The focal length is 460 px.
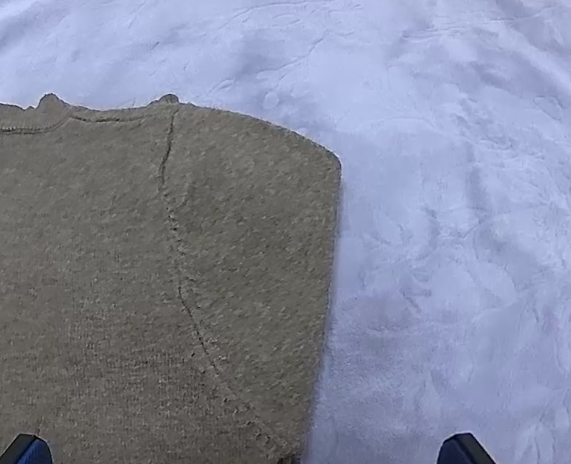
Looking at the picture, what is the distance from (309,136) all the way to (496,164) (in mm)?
123

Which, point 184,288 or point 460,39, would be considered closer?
point 184,288

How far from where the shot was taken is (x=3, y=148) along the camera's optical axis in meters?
0.26

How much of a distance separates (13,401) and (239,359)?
128 millimetres

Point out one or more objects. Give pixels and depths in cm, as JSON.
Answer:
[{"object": "lilac plush blanket", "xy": [516, 171], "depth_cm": 27.5}]

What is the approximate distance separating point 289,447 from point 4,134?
26.3cm

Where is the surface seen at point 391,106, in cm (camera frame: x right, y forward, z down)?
(6.9, 28.7, -8.3)

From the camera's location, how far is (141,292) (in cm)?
22.7

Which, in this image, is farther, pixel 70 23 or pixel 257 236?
pixel 70 23

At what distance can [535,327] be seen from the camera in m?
0.24

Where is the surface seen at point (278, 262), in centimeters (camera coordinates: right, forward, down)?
(-0.4, 24.0, 1.6)

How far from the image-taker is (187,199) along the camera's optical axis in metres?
0.25

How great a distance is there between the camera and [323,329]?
0.23m

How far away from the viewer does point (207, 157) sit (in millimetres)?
255

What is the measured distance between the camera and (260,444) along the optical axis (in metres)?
0.20

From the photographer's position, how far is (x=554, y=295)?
0.25m

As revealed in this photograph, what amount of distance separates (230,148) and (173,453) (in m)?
0.17

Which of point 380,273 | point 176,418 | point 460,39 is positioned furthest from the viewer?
point 460,39
